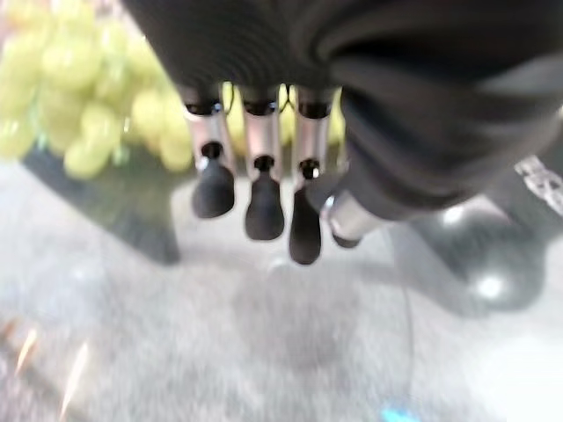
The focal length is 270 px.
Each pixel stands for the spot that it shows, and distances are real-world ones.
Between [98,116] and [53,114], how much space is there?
0.021 meters

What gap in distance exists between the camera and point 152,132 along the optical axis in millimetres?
162

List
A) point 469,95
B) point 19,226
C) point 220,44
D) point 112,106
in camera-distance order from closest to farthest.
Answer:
point 469,95 → point 220,44 → point 112,106 → point 19,226

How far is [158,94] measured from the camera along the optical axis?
0.157m

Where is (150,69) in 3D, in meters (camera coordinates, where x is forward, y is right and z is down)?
(0.155, -0.076, -0.087)

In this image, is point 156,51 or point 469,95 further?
point 156,51

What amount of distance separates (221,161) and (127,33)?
0.109m

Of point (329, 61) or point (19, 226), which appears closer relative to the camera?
point (329, 61)

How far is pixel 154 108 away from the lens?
15.7 cm

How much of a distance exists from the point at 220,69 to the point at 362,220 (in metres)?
0.061

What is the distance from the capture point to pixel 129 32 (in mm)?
159

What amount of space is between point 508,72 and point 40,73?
190 millimetres

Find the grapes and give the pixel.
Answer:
(80, 98)

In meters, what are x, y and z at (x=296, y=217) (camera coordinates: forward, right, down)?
(0.123, 0.004, -0.004)

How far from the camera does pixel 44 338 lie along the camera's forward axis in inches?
20.07

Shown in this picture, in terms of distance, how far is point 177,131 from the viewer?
0.534 feet

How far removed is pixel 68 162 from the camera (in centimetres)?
16.5

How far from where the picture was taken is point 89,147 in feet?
0.524
